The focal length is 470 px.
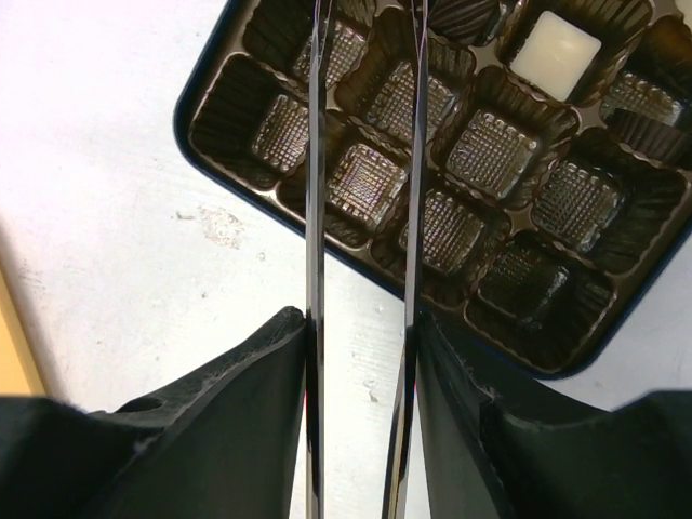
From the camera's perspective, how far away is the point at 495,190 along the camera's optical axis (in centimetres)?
21.1

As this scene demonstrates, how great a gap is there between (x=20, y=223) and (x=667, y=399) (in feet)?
1.04

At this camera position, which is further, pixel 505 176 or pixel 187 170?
pixel 187 170

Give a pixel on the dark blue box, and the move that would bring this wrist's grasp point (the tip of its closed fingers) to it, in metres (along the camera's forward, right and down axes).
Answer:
[563,369], offset (0.016, 0.074, 0.022)

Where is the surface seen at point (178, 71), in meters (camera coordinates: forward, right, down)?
(0.243, -0.085, -0.096)

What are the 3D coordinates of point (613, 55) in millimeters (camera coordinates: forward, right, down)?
(172, 102, -77)

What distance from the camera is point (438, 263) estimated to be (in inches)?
8.66

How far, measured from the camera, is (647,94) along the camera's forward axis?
193mm

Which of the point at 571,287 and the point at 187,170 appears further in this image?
the point at 187,170

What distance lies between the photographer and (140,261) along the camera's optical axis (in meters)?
0.26

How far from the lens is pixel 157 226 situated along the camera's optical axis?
10.02 inches

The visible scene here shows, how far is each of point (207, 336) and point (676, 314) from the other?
23.0cm

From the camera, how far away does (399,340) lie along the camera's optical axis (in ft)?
0.76

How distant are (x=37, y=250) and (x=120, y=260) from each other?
0.05m

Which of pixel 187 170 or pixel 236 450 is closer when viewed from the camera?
pixel 236 450

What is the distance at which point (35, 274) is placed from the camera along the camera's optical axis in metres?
0.27

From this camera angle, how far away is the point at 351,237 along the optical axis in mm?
192

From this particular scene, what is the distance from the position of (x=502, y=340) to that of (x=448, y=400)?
0.10 metres
